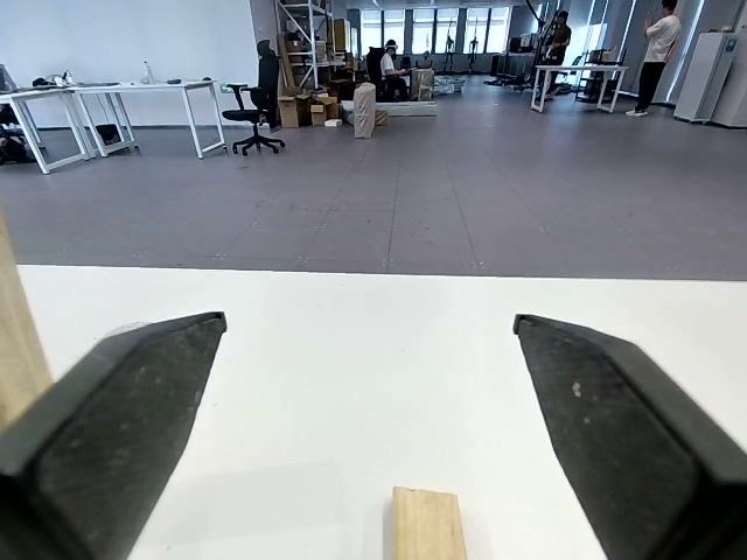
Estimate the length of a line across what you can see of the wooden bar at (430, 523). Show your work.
Real size ≈ 3.3 cm
Opposite edges: (395, 523), (460, 523)
Size in pixels = 460 - 395 = 65 px
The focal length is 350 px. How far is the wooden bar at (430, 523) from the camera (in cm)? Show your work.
Distance = focal length · real size / size in pixels = 350 · 3.3 / 65 = 17.8 cm
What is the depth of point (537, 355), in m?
0.089
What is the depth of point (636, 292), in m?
0.375
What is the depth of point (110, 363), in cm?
6.0
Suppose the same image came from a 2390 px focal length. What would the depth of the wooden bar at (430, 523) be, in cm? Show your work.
Distance = focal length · real size / size in pixels = 2390 · 3.3 / 65 = 121.3 cm
